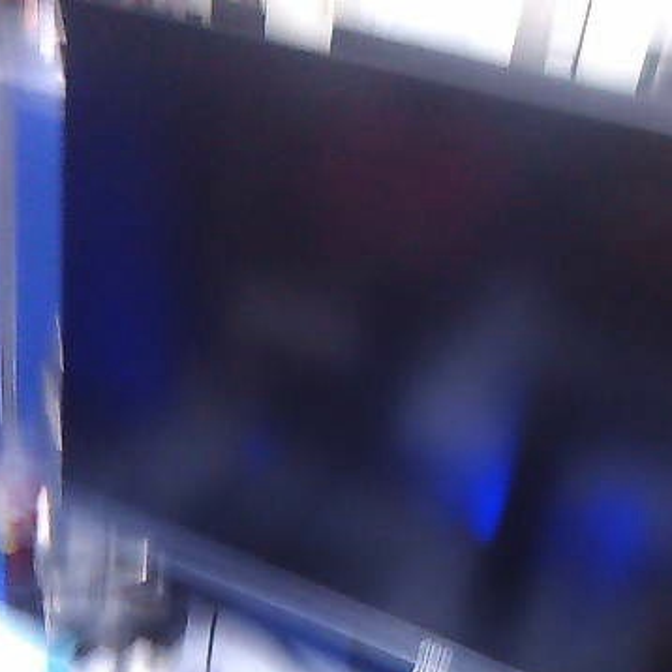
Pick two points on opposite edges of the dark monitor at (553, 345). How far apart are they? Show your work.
Real span ~ 32.7 cm
Opposite edges: (481, 653), (607, 116)
Span in pixels = sqrt((607 - 481)**2 + (653 - 116)**2) = 552 px
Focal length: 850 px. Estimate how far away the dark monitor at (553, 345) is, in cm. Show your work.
Depth = focal length * real span / span in pixels = 850 * 32.7 / 552 = 50.4 cm
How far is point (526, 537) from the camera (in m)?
0.509
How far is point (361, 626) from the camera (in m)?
0.578
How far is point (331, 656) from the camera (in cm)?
78.6
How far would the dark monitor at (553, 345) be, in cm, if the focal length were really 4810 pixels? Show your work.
Depth = focal length * real span / span in pixels = 4810 * 32.7 / 552 = 284.9 cm
